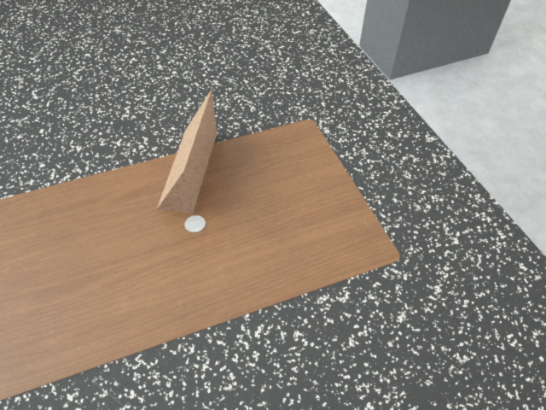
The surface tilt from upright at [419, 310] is 90 degrees.
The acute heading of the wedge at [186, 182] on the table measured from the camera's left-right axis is 82 degrees.
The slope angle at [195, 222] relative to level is 0 degrees.
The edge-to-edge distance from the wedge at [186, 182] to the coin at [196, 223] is 0.4 cm.
